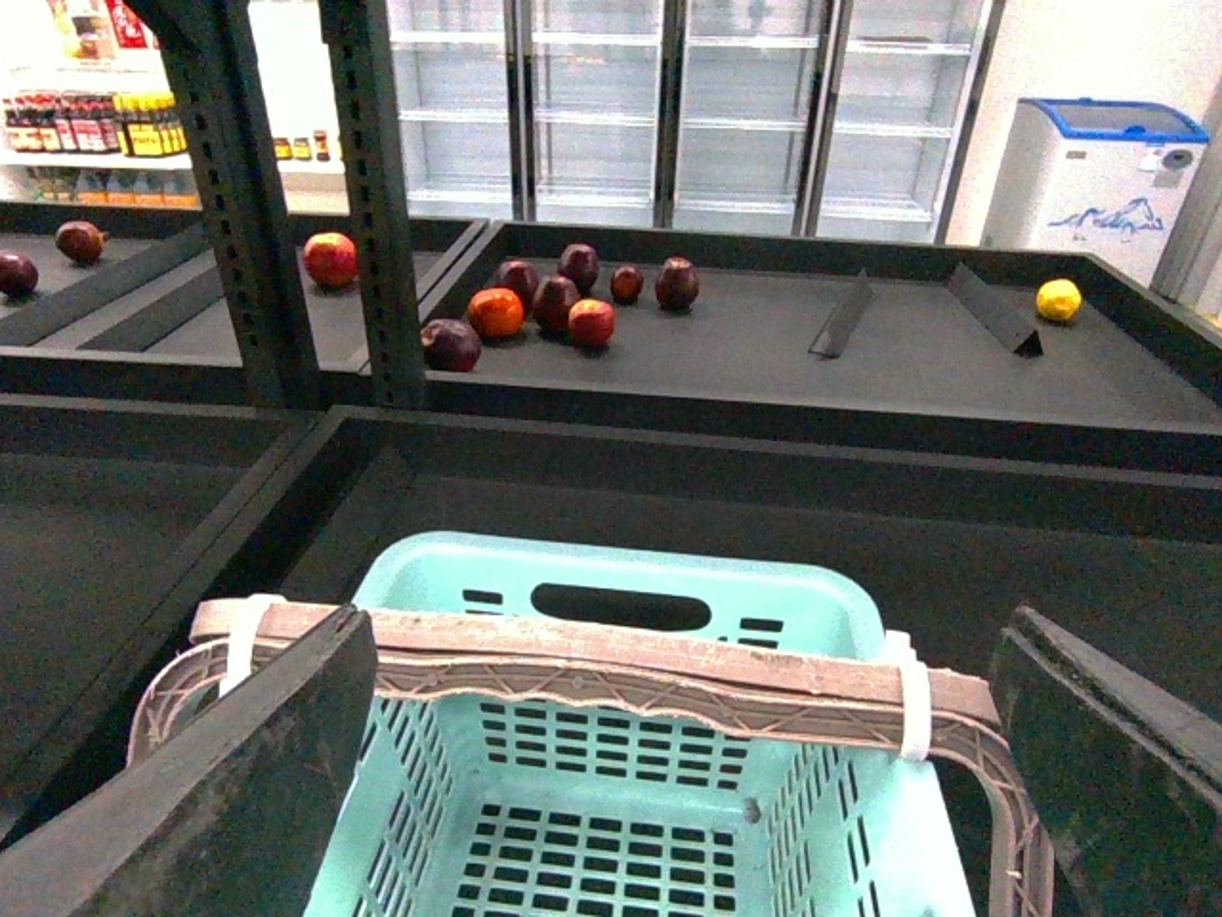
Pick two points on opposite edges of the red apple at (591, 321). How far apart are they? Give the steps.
Physical span: about 7.5 cm
Edges: (591, 300), (591, 348)
Span in pixels = 348 - 300 = 48 px
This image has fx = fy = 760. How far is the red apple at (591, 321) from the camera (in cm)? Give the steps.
Distance from the camera = focal length * physical span / span in pixels = 760 * 7.5 / 48 = 118.8 cm
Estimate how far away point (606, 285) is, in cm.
148.0
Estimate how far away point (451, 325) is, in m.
1.089
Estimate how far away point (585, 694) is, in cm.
23.7
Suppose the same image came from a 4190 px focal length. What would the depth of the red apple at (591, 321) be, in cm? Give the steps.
Distance from the camera = focal length * physical span / span in pixels = 4190 * 7.5 / 48 = 654.7 cm
